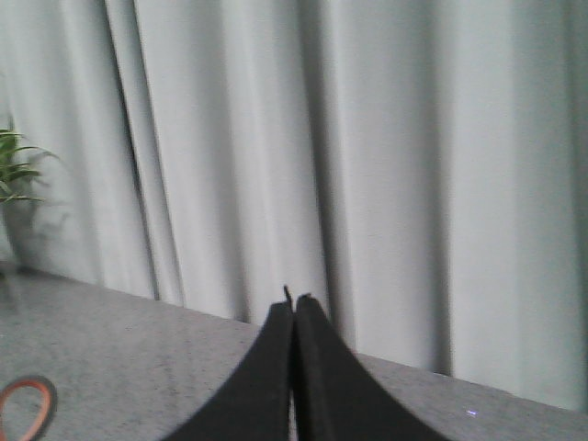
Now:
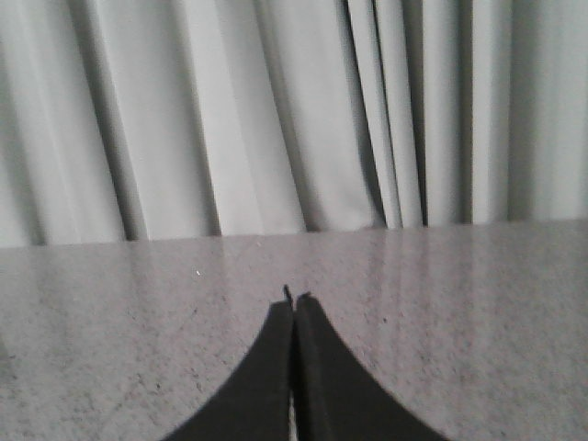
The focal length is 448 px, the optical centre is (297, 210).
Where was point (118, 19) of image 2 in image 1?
[361, 91]
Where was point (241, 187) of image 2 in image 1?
[494, 321]
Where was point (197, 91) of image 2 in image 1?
[448, 183]
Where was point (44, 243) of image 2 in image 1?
[246, 314]
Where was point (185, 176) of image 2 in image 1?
[413, 285]
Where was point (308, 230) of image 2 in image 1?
out of view
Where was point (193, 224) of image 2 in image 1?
[415, 344]
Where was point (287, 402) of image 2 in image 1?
on the gripper
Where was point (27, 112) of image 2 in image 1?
[245, 179]
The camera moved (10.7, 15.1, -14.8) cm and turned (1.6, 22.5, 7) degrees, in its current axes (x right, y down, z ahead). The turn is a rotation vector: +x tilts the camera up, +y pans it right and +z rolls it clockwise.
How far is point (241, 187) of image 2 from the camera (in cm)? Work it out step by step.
In image 1: (494, 321)
Lens distortion: small
With the camera's turn undone = (494, 321) rotated by (-1.6, -22.5, -7) degrees = (319, 311)
Parallax in y = 311 - 187 = 124 px
Pixels from centre = 311 - 210 = 101 px
Depth = (focal length × move down - pixels from centre × move ahead) / parallax = (448 × 15.1 - 101 × (-14.8)) / 124 = (6764.8 - (-1494.8)) / 124 = 8259.6 / 124 = 66.6 cm
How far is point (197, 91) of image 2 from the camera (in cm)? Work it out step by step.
In image 1: (448, 183)
Lens distortion: small
With the camera's turn undone = (448, 183) rotated by (-1.6, -22.5, -7) degrees = (264, 190)
Parallax in y = 190 - 91 = 99 px
Pixels from centre = 190 - 210 = -20 px
Depth = (focal length × move down - pixels from centre × move ahead) / parallax = (448 × 15.1 - (-20) × (-14.8)) / 99 = (6764.8 - 296) / 99 = 6468.8 / 99 = 65.3 cm
